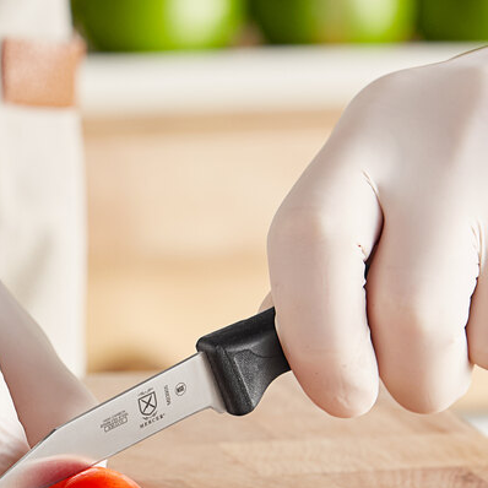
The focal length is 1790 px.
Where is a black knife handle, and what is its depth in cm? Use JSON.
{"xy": [244, 359], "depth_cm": 50.9}
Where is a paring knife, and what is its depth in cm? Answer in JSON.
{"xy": [151, 407], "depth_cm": 50.2}
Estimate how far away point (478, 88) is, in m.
0.534
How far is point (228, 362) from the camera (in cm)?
50.5
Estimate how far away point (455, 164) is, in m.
0.521
